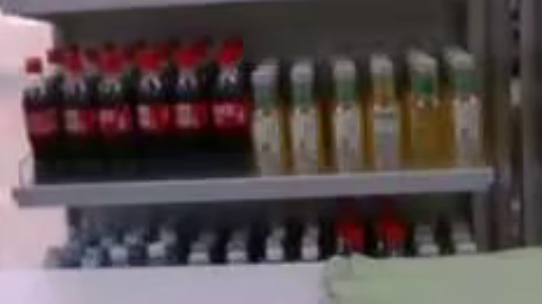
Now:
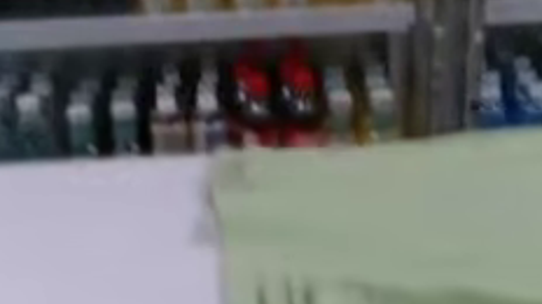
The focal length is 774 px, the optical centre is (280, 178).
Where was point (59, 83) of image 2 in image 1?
[182, 234]
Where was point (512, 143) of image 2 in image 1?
out of view
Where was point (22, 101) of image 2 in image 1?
[151, 248]
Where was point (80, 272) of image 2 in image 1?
out of view
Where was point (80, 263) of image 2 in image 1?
out of view
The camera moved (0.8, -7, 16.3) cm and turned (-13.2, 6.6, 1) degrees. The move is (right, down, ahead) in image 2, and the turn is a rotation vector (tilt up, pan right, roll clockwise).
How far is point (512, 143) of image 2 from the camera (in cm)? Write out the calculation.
In image 1: out of view, so can't triangulate
Depth: about 53.4 cm
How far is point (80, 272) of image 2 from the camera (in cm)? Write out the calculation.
In image 1: out of view, so can't triangulate
Depth: about 41.5 cm
